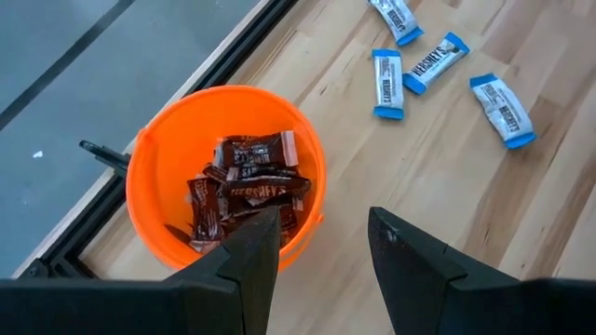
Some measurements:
[request] Suppose the orange cup was accidentally set down in the candy bar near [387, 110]'s spot. To return it, should it go right or left in this view?
(1) right
(2) left
[reply] 2
[request] After a left-right flip of the image, is the orange cup to the left or right of the candy bar?
(1) left
(2) right
[reply] 2
